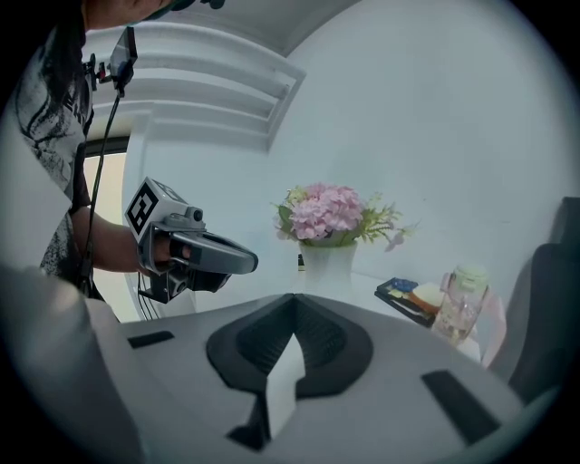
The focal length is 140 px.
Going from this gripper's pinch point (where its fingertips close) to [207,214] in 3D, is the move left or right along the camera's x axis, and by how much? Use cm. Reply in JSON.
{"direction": "left", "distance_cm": 56.6}

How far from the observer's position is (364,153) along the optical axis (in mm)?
494

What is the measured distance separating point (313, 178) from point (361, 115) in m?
0.397

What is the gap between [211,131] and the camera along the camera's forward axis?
0.809 metres

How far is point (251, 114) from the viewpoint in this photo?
985mm

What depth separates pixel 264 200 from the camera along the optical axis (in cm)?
109.9

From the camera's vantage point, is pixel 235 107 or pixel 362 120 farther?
pixel 235 107

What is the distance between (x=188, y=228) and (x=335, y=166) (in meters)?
0.648

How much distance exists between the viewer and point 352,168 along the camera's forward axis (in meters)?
0.548

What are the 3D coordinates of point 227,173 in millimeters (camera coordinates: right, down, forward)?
(-475, -406, 912)

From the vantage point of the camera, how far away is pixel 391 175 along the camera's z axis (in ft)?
1.403

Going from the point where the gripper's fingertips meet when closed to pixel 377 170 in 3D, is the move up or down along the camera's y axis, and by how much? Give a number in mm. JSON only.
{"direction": "up", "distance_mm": 282}

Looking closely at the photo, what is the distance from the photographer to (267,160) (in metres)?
1.110

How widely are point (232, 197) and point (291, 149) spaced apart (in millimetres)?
538

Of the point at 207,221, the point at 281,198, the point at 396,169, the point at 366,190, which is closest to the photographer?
the point at 396,169

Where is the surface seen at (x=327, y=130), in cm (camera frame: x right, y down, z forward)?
(18.1, -51.6, 61.4)

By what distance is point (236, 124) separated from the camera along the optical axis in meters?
0.918

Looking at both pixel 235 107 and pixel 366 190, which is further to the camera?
pixel 235 107

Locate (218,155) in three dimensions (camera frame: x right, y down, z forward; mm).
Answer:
(-539, -536, 861)

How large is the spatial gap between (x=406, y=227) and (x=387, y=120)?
41.8 centimetres

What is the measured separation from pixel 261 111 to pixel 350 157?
1038 millimetres

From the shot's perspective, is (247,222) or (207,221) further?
(247,222)

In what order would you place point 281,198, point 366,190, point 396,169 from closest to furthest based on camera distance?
1. point 396,169
2. point 366,190
3. point 281,198

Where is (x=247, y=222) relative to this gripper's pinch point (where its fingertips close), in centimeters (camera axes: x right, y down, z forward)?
(-33.6, -10.2, 91.0)

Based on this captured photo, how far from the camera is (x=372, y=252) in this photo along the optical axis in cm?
52.4

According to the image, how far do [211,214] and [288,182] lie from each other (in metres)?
0.572

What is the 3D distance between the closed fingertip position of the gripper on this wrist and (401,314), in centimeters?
37.6
